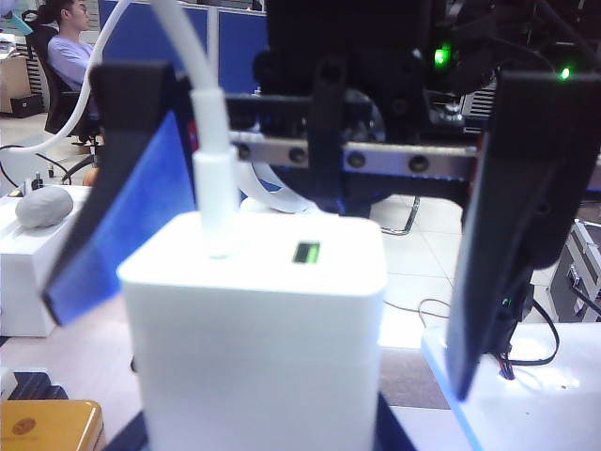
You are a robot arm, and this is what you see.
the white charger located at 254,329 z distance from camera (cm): 6.6
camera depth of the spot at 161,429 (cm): 7.9
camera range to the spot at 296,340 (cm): 6.6
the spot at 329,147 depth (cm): 13.5
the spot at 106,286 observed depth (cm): 9.7
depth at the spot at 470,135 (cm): 13.7
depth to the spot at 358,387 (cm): 6.9
